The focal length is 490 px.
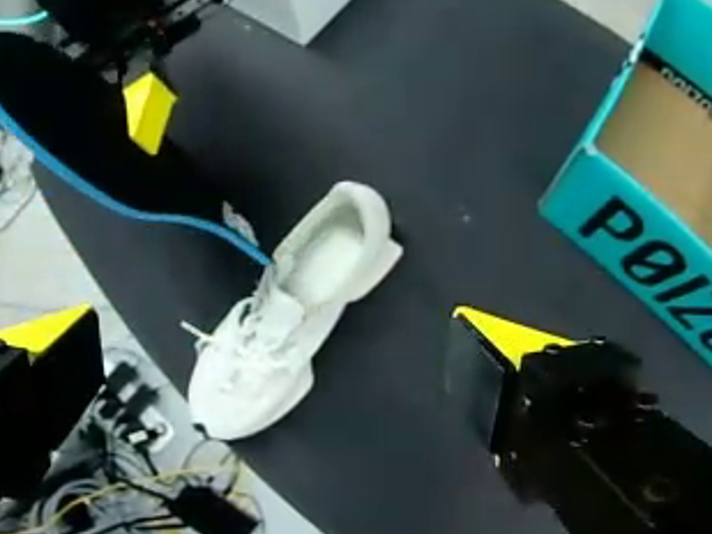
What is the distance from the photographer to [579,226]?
48.0 cm

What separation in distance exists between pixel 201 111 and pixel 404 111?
26.0 cm

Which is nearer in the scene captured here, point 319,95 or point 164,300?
point 164,300

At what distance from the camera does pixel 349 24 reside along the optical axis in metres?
0.597

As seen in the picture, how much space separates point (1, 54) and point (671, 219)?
46.5cm

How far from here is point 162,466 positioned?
1.103 m

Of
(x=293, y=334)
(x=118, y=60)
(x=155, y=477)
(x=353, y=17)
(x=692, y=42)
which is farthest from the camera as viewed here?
(x=155, y=477)

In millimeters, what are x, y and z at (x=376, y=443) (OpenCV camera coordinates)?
(26, 185, 488)

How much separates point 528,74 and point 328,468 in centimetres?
51.6

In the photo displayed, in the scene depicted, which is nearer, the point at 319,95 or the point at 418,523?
the point at 418,523

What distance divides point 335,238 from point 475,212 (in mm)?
163

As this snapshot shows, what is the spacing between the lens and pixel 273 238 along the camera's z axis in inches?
21.29

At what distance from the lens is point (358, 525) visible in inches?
18.48

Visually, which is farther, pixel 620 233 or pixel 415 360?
pixel 415 360

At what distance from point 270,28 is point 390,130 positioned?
0.231 meters

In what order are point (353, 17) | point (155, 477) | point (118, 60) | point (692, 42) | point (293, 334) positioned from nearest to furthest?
point (118, 60) < point (293, 334) < point (692, 42) < point (353, 17) < point (155, 477)

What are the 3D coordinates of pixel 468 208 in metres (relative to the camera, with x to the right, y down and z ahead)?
(0.126, -0.061, 0.532)

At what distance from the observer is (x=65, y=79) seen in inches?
7.13

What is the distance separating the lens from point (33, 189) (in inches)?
56.30

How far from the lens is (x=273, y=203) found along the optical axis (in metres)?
0.550

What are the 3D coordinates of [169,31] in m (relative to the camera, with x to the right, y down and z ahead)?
(-0.120, -0.151, 0.273)

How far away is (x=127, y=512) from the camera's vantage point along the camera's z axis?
104.2 centimetres

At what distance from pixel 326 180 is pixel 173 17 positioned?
30.1 cm
